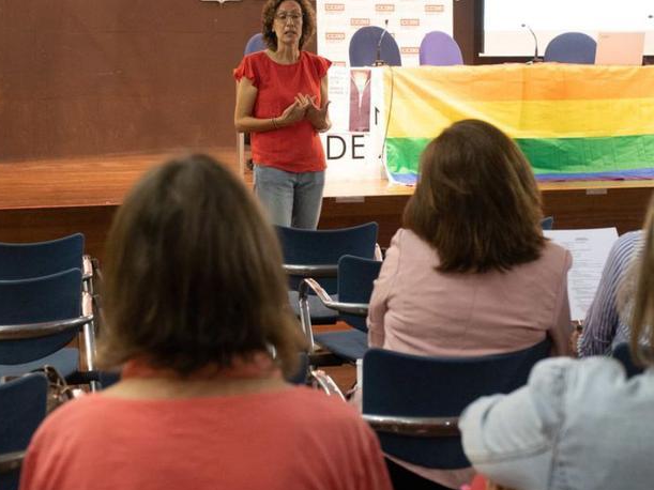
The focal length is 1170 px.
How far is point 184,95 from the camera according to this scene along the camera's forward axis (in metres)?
10.6

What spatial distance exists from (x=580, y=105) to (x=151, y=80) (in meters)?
4.40

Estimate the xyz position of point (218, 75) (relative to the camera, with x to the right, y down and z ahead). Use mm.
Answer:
(-981, -1537, 10659)

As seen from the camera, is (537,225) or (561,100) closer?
(537,225)

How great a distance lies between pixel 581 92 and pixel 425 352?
5059mm

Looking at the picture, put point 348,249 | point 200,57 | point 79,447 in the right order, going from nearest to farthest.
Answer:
point 79,447 < point 348,249 < point 200,57

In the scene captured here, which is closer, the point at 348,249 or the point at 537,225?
the point at 537,225

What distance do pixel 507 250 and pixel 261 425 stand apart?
139cm

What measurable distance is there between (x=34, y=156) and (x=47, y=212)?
385 cm

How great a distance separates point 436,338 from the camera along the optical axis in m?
2.73

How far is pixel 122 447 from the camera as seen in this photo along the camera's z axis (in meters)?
1.38

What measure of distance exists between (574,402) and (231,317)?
44cm

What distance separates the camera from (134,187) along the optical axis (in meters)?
1.52

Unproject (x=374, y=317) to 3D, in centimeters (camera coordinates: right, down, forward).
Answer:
(12, 18, 293)

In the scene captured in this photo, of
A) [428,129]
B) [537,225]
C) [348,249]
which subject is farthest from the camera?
[428,129]

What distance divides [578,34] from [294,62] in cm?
466

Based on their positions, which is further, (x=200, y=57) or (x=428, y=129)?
(x=200, y=57)

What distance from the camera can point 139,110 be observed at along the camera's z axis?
10479mm

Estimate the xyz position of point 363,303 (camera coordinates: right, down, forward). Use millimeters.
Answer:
(119, 192, 3857)

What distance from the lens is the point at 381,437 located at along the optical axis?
2.63m

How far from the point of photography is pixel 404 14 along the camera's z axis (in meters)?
9.79

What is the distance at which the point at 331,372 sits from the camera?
536cm

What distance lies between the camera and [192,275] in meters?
1.45
